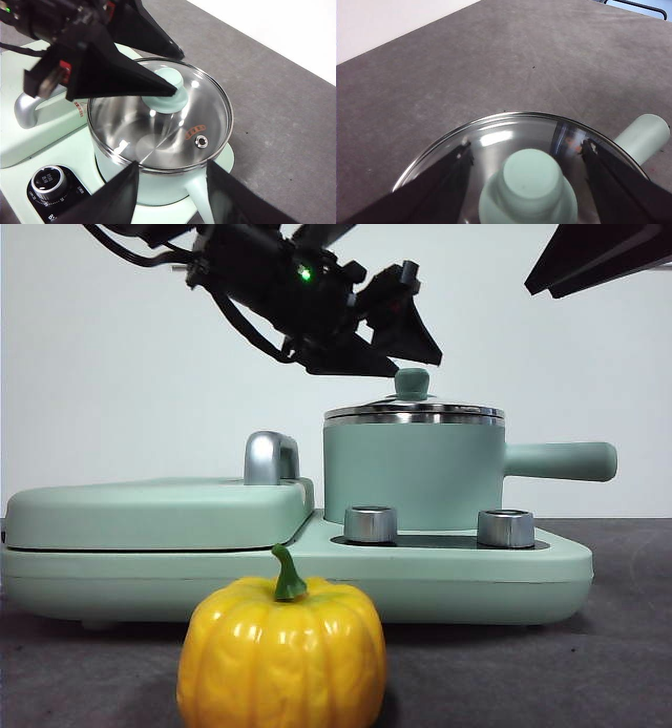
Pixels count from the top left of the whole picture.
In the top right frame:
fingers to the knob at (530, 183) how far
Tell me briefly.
The knob at (530, 183) sits 2.2 cm from the gripper's fingertips.
